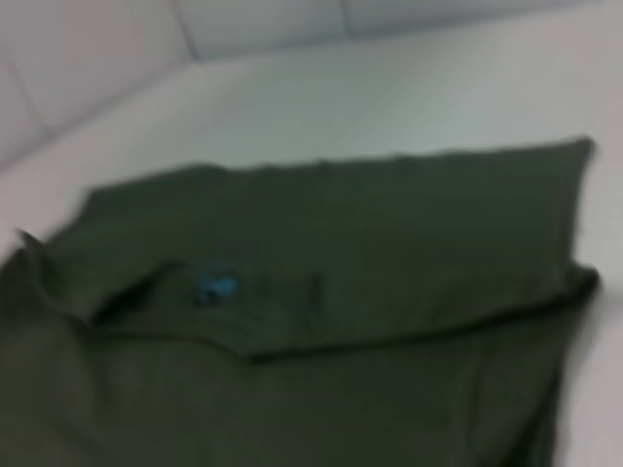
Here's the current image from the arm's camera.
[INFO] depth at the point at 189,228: 55 centimetres.
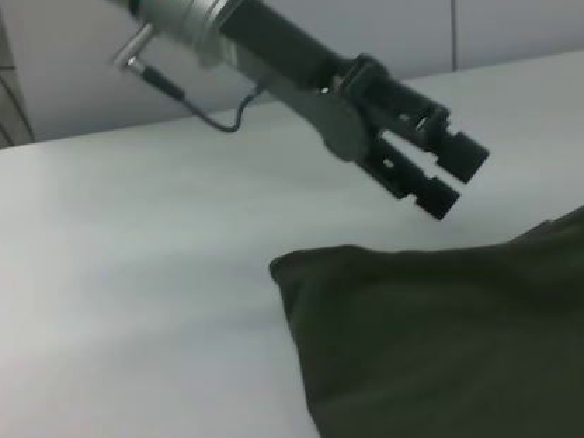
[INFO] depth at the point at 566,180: 55 centimetres.
